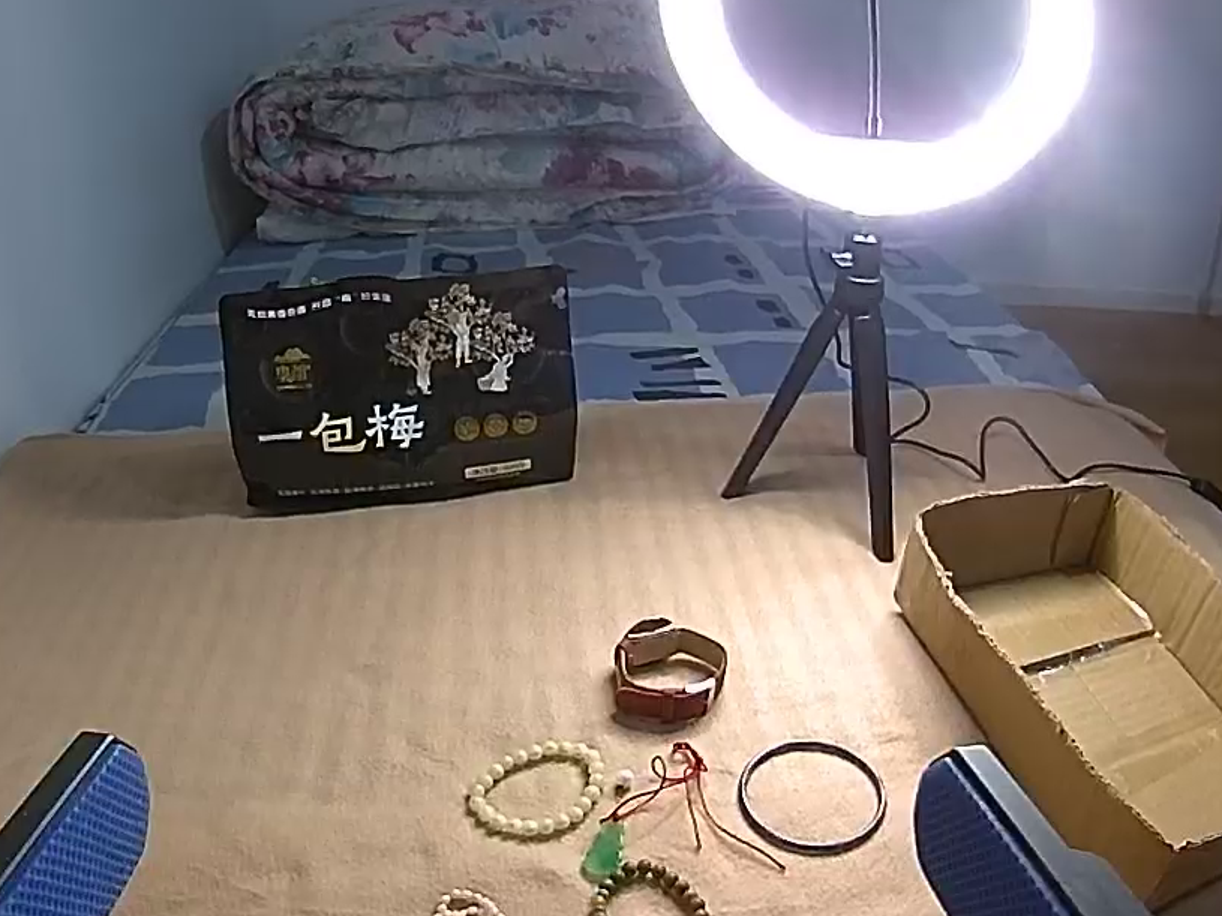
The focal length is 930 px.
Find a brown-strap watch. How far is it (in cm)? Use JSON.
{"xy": [649, 645], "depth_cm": 48.1}
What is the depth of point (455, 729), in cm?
45.3
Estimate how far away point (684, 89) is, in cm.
48.5
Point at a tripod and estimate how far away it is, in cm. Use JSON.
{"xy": [858, 293], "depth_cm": 54.1}
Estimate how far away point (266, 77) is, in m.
1.110
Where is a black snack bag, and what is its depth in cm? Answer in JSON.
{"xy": [366, 387], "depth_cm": 60.3}
